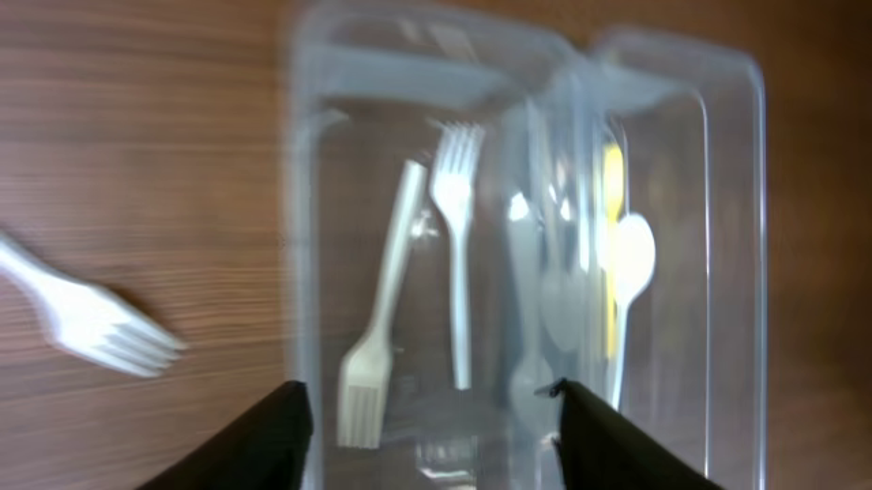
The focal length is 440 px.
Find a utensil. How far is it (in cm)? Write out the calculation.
Position in the image: (364, 373)
Opposite edges: (352, 446), (397, 190)
Apparent size = √((397 - 352)² + (446 - 190)²) = 260 px
True size ≈ 15.9 cm
Distance = focal length × true size / apparent size = 440 × 15.9 / 260 = 26.9 cm
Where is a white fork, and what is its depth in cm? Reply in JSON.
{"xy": [458, 150], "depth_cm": 29.0}
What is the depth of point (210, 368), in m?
0.235
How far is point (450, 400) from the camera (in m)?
0.292
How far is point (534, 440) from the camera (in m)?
0.319
